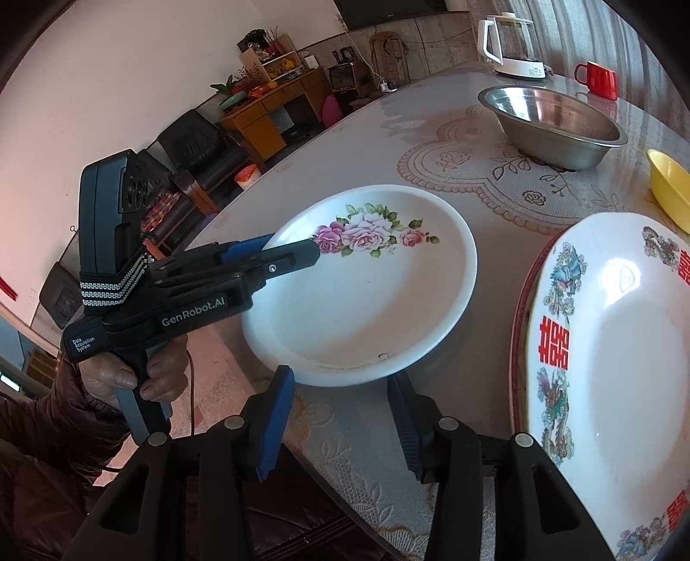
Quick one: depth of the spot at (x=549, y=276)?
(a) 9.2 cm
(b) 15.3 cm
(a)
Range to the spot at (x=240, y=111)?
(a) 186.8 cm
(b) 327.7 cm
(a)
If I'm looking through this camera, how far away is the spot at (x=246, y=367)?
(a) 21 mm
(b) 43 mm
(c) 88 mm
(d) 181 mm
(d)
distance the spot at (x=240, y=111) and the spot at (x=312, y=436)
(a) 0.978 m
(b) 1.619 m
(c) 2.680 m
(c)
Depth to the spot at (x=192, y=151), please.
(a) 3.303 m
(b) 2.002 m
(b)
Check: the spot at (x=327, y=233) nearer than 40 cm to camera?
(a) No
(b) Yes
(b)
